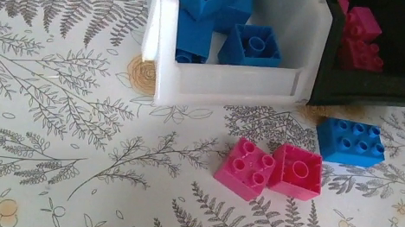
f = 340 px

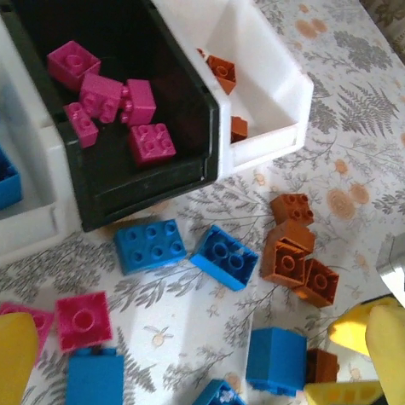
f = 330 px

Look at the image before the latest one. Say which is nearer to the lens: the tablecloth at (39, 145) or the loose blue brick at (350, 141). The tablecloth.
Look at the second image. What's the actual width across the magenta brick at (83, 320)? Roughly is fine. 3 cm.
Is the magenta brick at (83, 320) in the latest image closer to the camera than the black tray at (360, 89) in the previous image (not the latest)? Yes.
